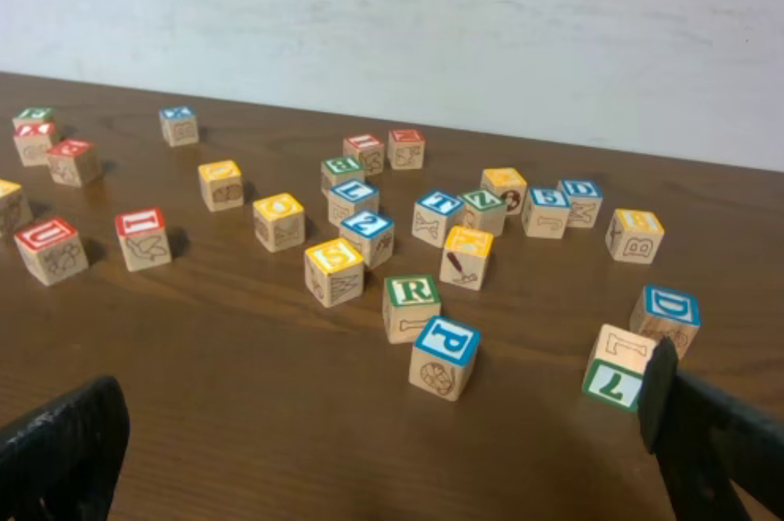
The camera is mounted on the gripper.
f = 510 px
width (the cube at pixel x=444, y=348) = 0.033 metres
